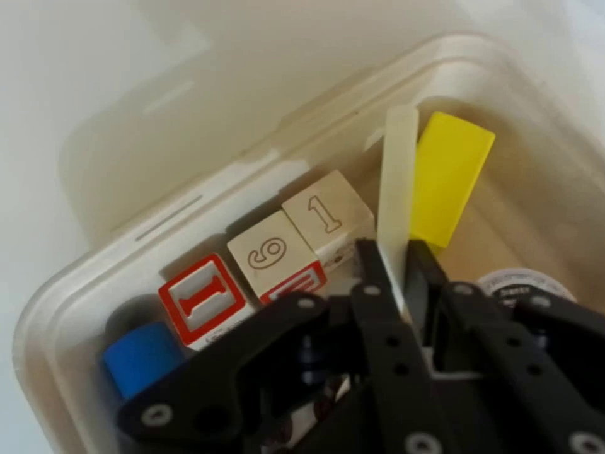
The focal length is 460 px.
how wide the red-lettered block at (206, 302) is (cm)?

~3 cm.

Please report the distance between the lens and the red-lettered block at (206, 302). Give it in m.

~0.19 m.

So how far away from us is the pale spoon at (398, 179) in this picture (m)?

~0.16 m.

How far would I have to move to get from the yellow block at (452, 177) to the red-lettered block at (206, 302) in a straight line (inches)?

~4 in.

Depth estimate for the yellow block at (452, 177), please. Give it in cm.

~19 cm.

